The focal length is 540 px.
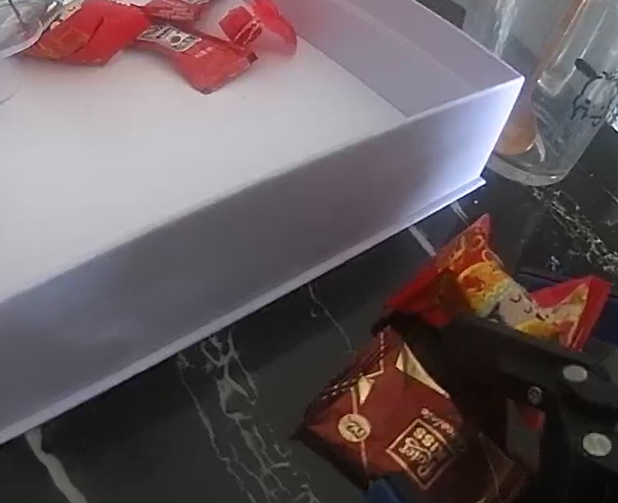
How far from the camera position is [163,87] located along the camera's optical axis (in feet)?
0.783

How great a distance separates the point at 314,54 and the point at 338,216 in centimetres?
14.1

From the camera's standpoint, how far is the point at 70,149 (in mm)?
205

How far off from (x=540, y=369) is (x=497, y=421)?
28mm

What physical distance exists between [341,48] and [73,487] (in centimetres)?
23.5

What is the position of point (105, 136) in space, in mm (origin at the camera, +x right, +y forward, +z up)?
(-83, 213, 50)

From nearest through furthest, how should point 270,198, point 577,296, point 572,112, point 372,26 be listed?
point 270,198 → point 577,296 → point 572,112 → point 372,26

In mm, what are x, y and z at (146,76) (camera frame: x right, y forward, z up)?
(-74, 242, 86)

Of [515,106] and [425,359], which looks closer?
[425,359]

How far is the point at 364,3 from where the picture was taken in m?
0.242

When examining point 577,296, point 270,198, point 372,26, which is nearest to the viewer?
point 270,198

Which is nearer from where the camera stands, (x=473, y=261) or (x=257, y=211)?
(x=257, y=211)

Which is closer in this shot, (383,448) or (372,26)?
(383,448)

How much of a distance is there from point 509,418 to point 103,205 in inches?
6.34

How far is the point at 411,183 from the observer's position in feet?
0.627

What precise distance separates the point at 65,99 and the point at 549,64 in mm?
209

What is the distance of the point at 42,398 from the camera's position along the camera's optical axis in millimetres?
132

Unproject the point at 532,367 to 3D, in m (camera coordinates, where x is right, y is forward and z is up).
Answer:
(0.063, 0.137, -0.029)

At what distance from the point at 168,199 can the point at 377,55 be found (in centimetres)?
12.8

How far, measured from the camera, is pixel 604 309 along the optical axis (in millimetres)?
166

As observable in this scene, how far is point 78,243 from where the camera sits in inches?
7.00

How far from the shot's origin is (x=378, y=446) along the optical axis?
0.146 metres

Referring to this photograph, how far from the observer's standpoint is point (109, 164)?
20.3 centimetres
